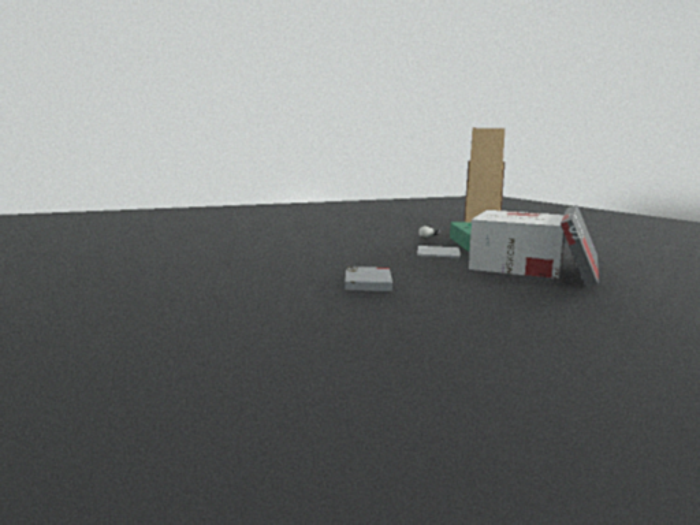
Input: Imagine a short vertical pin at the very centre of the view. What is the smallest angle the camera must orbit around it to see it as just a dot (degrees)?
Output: 78
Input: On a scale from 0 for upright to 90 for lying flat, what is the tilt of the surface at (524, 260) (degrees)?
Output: 0
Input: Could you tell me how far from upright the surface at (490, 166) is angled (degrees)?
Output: 20
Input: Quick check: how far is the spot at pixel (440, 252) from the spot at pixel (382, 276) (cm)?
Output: 20.3
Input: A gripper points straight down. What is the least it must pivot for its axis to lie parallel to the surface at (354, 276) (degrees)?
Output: 88
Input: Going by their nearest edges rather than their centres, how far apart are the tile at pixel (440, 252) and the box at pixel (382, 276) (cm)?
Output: 13.1
